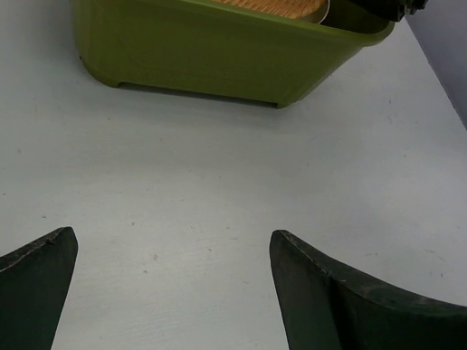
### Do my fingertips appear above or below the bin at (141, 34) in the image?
below

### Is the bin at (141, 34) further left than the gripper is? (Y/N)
Y

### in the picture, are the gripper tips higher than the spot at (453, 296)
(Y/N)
Y

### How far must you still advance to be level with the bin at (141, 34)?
roughly 10.8 in

